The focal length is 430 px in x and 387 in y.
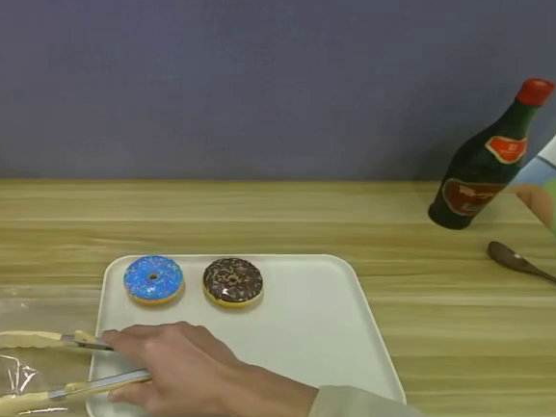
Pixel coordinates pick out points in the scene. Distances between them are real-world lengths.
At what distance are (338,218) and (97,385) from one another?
41.3cm

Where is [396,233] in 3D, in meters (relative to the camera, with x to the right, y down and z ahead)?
(0.160, 0.039, 0.654)

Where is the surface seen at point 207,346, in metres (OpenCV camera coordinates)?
(-0.062, 0.134, 0.375)

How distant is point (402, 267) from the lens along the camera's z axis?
600mm

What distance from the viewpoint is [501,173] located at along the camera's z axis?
59.6 centimetres

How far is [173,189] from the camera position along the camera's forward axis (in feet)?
2.18

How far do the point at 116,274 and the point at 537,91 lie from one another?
52.8 centimetres

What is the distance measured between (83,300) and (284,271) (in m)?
0.24

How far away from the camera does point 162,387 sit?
1.131ft

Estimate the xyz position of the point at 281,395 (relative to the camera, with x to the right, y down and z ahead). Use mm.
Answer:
(2, 160, 345)

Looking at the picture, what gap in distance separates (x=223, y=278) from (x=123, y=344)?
154 millimetres

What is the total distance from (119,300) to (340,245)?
0.993ft

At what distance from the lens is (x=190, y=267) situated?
53.6 cm

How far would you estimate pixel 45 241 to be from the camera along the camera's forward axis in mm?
522

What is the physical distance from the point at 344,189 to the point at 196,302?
330 mm

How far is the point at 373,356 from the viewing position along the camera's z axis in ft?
1.58

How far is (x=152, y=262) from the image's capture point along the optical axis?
492mm

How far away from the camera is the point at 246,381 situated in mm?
350
